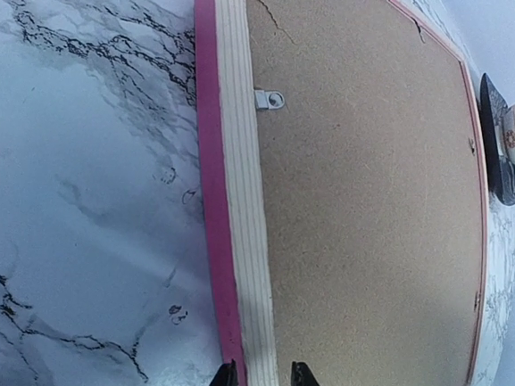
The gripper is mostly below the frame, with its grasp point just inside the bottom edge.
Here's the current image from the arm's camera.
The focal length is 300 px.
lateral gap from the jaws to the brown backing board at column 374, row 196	right 6.2 centimetres
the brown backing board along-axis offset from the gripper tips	9.0 centimetres
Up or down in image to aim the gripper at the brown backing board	up
